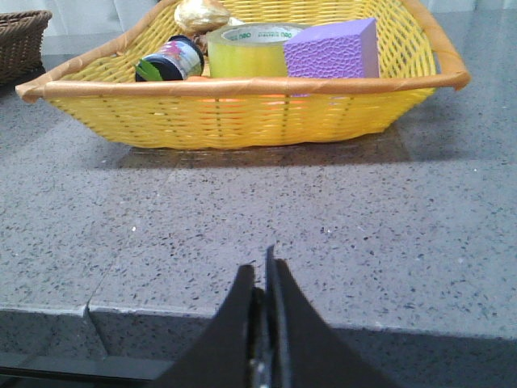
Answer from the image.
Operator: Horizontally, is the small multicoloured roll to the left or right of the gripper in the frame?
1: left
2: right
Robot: 1
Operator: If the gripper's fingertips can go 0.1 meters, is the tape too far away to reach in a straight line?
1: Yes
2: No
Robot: 1
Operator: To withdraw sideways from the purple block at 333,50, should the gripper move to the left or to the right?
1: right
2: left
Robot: 2
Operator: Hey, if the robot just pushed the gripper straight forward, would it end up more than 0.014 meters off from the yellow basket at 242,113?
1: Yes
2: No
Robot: 1
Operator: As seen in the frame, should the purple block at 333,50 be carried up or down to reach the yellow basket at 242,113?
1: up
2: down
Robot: 2
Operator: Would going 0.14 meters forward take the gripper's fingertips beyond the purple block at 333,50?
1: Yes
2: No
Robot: 2
